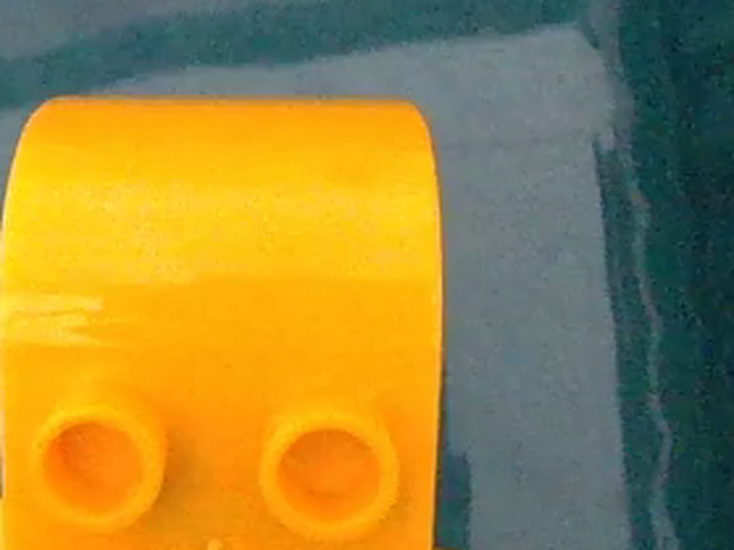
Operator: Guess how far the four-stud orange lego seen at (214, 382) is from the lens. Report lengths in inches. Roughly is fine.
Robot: 3
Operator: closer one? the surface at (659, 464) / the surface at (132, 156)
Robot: surface at (132, 156)
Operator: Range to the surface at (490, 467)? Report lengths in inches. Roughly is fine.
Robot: 6
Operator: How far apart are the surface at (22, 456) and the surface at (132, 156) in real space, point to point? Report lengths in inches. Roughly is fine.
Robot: 1
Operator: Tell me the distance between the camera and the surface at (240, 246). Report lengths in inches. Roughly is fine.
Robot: 3
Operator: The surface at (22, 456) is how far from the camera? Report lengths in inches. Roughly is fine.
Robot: 3
